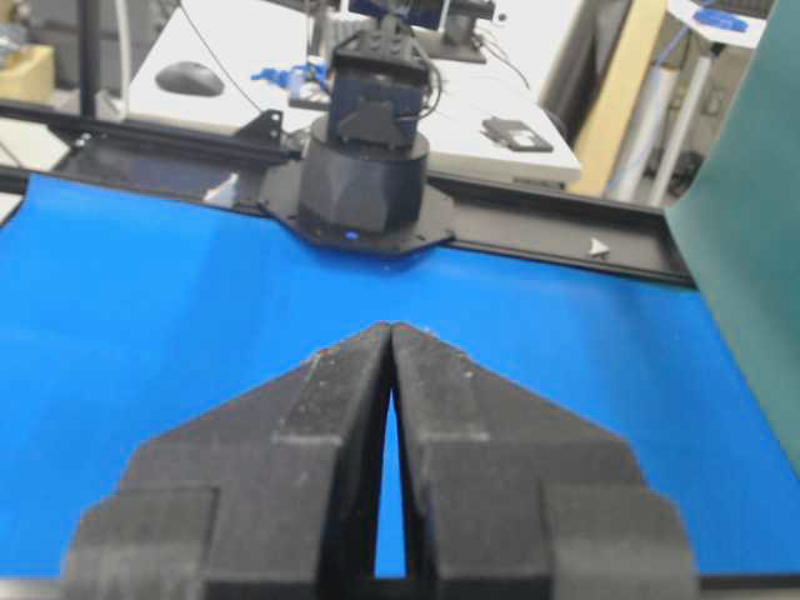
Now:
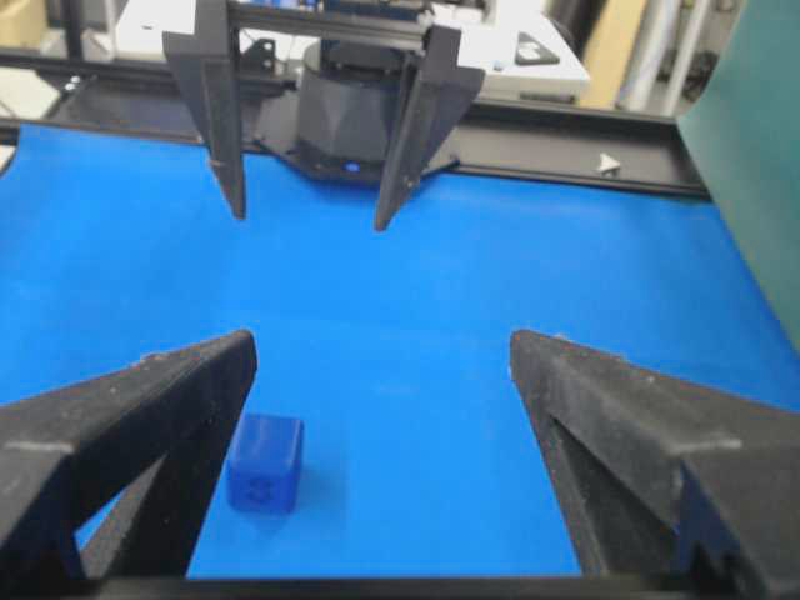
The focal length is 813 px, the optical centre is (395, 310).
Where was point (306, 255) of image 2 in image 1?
[302, 317]
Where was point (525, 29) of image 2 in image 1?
[521, 118]
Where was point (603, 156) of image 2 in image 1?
[593, 241]
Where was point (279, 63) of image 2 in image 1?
[284, 134]
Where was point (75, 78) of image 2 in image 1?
[86, 135]
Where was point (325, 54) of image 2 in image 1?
[333, 126]
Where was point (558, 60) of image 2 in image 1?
[551, 148]
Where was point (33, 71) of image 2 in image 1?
[44, 126]
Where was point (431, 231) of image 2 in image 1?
[425, 302]
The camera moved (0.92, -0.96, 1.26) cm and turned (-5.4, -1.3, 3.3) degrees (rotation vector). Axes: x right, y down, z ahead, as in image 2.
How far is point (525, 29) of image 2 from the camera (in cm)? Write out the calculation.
In image 1: (521, 118)
Lens distortion: small
With the camera's turn undone = (521, 118) rotated by (5.4, 1.3, -3.3) degrees = (530, 26)
Disparity in x = 530 − 525 = 5 px, too small to triangulate
Estimated depth ≈ 125.0 cm
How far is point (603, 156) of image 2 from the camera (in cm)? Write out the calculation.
In image 1: (593, 241)
Lens distortion: small
With the camera's turn undone = (593, 241) rotated by (5.4, 1.3, -3.3) degrees = (609, 150)
Disparity in x = 609 − 603 = 6 px, too small to triangulate
Estimated depth ≈ 84.8 cm
